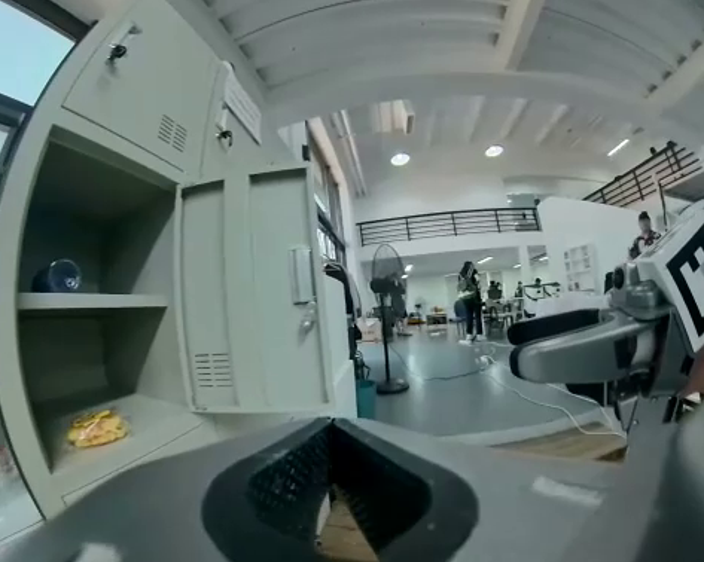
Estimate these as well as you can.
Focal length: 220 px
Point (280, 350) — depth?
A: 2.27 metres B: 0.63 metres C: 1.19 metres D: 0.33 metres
D
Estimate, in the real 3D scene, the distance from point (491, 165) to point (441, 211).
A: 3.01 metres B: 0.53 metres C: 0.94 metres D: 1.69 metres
D
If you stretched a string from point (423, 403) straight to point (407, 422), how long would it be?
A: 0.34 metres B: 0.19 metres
A
